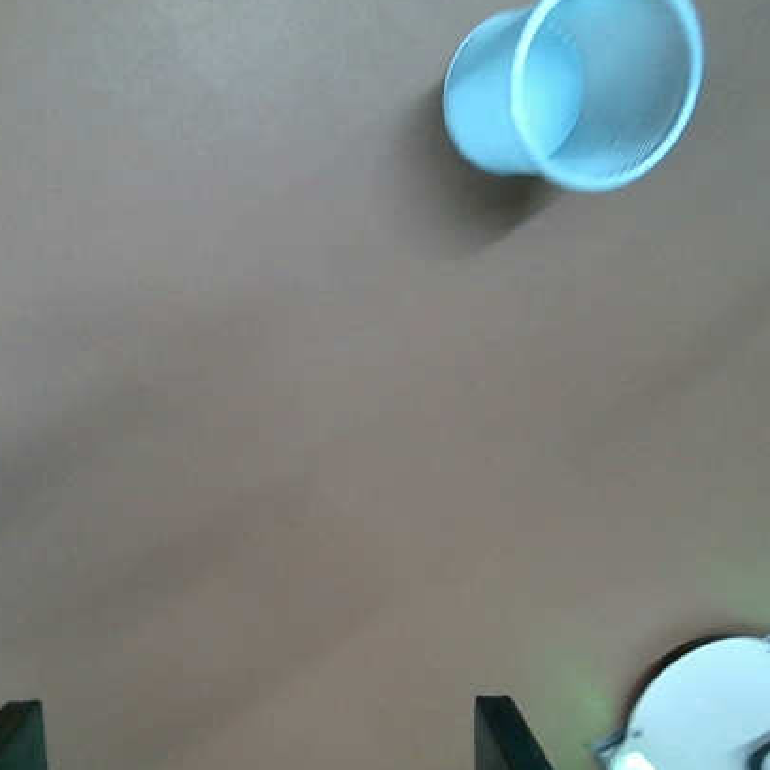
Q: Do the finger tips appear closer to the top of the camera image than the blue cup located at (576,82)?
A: no
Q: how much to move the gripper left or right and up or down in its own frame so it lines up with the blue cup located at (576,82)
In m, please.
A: right by 0.159 m and up by 0.229 m
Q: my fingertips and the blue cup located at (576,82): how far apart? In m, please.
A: about 0.380 m
